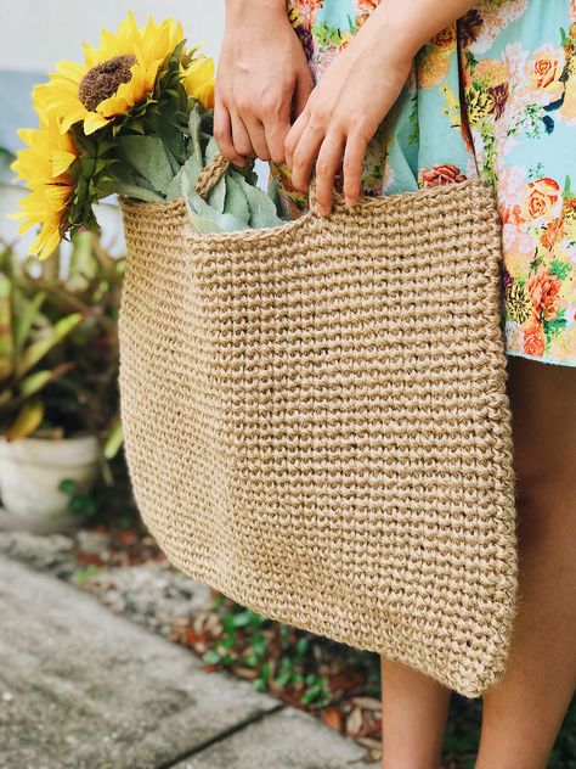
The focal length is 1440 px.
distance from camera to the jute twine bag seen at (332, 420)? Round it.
118 centimeters.
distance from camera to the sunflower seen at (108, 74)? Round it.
123 centimeters.
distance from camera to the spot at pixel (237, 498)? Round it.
124 centimeters.
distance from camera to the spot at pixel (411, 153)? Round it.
115 centimeters.
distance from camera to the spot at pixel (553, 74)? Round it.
106 centimeters.
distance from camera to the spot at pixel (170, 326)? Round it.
128 centimeters.
